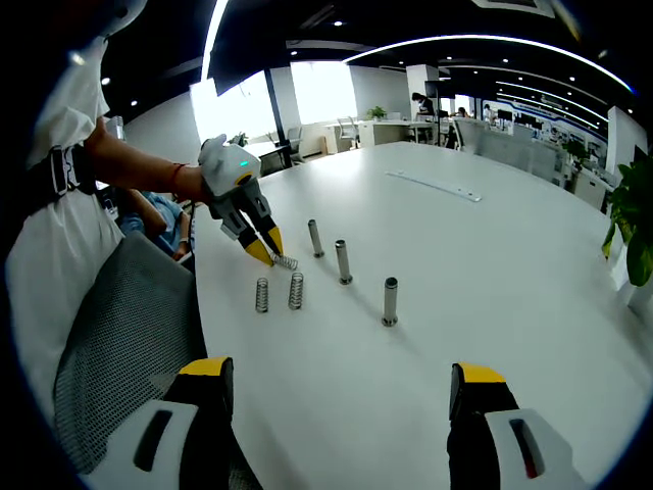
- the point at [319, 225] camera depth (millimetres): 404
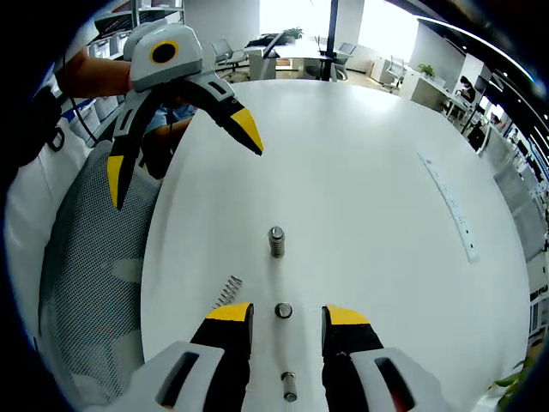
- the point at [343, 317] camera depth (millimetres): 87
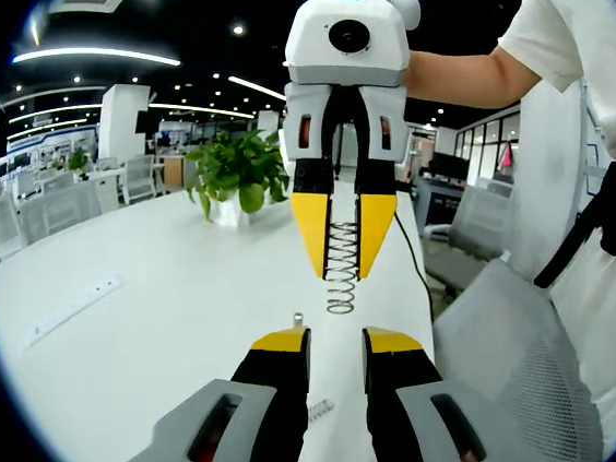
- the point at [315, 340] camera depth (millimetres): 310
